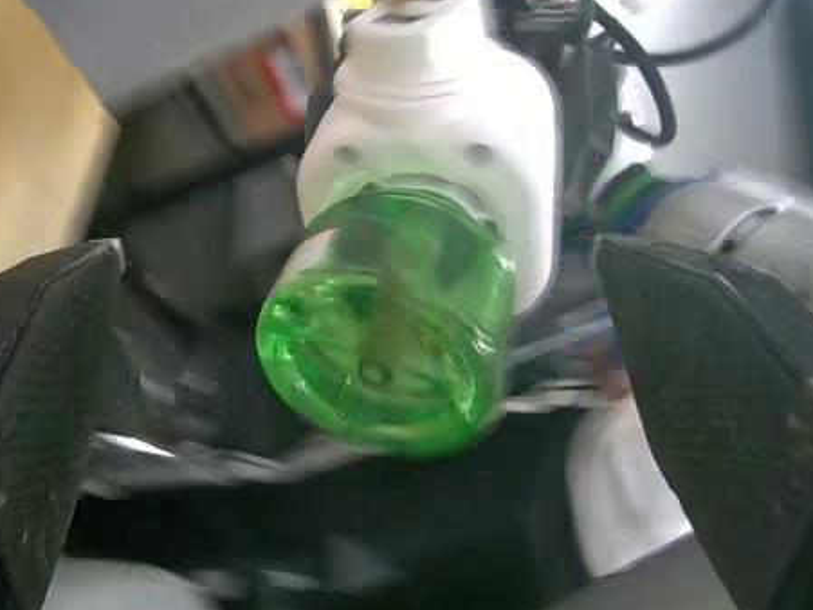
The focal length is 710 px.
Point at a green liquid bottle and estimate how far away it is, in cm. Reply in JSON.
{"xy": [395, 291], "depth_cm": 10.1}
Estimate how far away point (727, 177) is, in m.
0.32
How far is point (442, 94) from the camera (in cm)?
12.7
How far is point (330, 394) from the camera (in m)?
0.11
